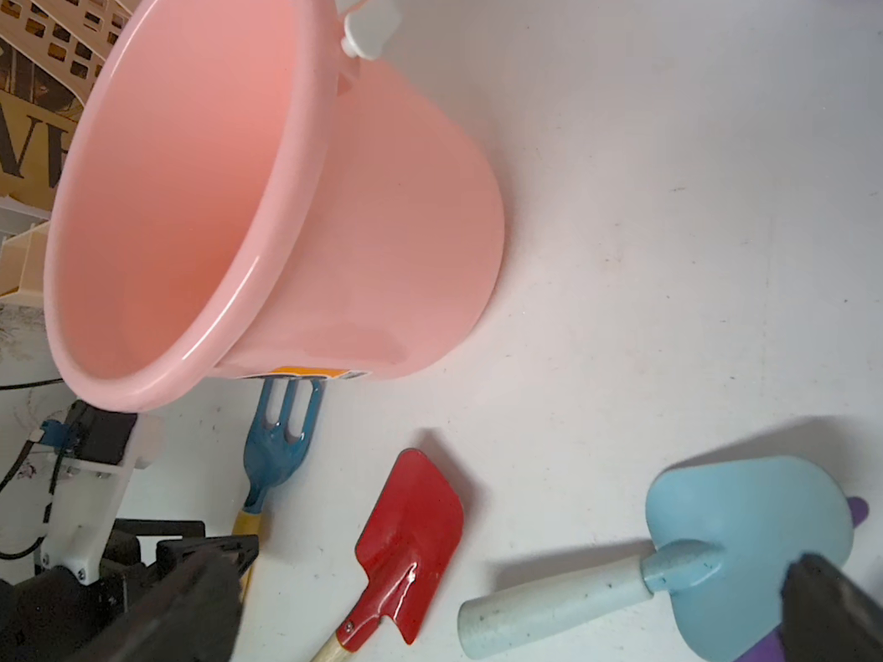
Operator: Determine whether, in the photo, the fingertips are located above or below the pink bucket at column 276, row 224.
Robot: below
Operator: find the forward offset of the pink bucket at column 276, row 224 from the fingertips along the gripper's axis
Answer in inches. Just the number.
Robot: 4.7
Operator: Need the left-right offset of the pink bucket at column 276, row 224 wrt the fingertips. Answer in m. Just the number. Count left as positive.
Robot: 0.079
